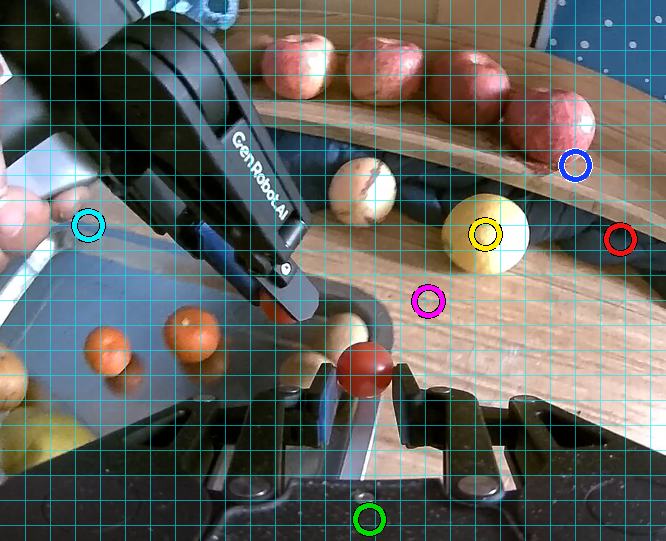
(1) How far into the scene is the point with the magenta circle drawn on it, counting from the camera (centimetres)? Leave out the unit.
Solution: 25.4
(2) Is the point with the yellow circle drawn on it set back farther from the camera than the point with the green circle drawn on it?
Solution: Yes.
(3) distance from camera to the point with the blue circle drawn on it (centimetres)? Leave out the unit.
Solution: 26.0
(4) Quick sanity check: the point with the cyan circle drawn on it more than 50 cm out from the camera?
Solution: No.
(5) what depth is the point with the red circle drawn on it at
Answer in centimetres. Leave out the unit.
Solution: 25.7
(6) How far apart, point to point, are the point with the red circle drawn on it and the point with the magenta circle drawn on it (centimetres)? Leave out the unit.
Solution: 17.9
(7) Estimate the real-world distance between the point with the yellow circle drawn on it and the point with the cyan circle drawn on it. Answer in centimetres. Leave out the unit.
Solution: 30.8
